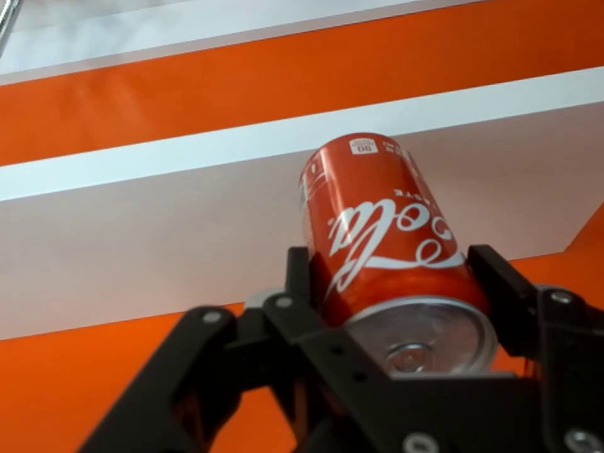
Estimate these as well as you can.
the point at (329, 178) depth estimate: 180 mm
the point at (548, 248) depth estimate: 420 mm
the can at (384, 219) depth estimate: 152 mm
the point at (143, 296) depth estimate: 390 mm
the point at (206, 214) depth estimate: 296 mm
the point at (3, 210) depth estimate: 267 mm
